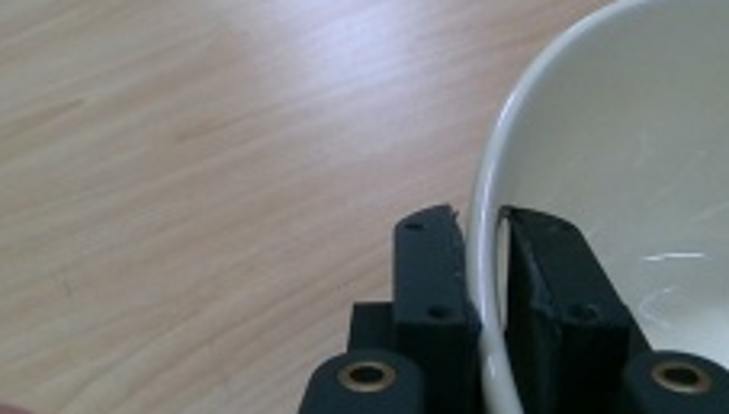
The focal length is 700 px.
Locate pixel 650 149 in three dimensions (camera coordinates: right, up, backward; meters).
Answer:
(0.063, 0.013, -0.149)

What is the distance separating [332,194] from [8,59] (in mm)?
211

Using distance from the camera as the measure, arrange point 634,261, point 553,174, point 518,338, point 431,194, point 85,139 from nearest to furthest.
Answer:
1. point 518,338
2. point 553,174
3. point 634,261
4. point 431,194
5. point 85,139

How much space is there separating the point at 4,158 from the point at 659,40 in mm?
287

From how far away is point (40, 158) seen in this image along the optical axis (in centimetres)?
31.7

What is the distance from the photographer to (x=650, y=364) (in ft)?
0.227

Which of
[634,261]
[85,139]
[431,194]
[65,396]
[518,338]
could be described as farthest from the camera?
[85,139]

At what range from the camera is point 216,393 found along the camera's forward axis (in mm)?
225

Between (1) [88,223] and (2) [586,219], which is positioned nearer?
(2) [586,219]

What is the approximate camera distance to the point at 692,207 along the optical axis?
15.7 centimetres

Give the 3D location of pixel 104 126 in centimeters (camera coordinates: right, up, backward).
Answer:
(-11.5, 3.6, -32.4)

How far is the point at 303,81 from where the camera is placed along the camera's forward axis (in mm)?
319

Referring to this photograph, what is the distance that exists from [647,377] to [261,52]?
0.973 ft

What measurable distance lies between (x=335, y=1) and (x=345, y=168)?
118 millimetres

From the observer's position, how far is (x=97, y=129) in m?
0.323

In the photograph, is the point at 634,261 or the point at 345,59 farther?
the point at 345,59

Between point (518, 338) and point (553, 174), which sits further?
point (553, 174)

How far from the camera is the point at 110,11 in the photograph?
0.388m

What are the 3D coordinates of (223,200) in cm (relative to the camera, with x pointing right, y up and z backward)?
(-5.5, 0.2, -28.0)

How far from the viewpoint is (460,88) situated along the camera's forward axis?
296mm

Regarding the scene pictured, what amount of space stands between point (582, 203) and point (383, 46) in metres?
0.197

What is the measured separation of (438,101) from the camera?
294mm

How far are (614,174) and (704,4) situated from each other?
3.8 centimetres
